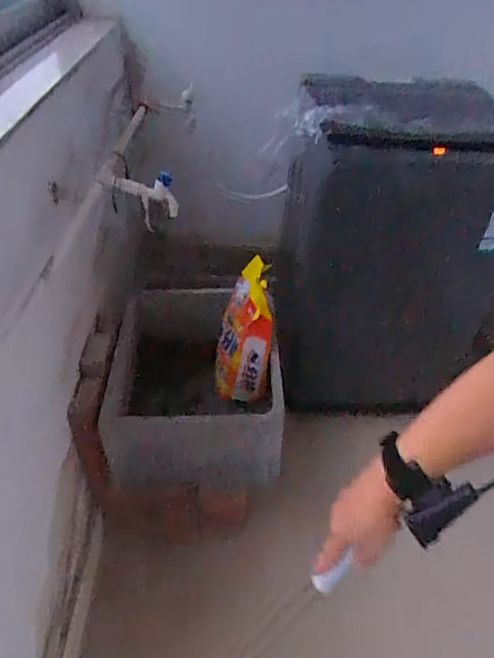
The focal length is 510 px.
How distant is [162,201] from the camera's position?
110.3cm

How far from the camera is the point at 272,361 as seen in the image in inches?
51.81

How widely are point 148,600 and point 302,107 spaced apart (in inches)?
49.83

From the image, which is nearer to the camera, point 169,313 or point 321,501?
point 321,501

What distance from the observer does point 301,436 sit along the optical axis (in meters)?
1.358

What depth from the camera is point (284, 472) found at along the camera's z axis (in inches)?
52.73

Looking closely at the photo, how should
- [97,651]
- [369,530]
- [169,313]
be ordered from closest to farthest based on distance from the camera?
[369,530] < [97,651] < [169,313]

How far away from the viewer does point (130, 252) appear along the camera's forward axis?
1273mm

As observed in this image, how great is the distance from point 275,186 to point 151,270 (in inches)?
23.92

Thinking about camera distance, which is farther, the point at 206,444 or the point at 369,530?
the point at 206,444

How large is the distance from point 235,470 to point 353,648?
537 mm

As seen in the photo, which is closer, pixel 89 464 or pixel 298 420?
pixel 89 464

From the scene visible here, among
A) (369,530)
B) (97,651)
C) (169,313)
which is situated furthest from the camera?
(169,313)

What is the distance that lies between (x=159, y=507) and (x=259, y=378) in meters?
0.412

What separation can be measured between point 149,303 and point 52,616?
795 millimetres

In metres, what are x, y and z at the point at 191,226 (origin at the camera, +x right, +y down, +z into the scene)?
(-0.136, -0.252, 1.259)

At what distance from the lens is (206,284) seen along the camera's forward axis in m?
1.473

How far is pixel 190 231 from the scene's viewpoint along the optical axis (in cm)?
126.8

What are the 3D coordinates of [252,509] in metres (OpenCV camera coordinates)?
(0.014, 0.471, 1.334)

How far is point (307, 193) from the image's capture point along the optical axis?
53.48 inches

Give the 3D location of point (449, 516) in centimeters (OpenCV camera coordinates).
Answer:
(19.8, 18.3, 50.0)

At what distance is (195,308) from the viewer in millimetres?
1502

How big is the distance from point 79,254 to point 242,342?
17.74 inches
